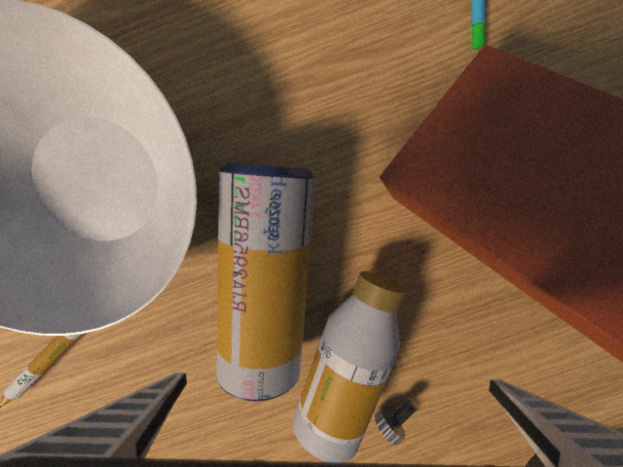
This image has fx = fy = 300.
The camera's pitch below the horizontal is 78°.
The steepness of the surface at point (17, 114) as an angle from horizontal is 43°.
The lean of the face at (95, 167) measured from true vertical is 90°.
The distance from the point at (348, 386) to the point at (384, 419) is 2.8 inches.
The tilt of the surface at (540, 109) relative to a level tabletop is 33°.
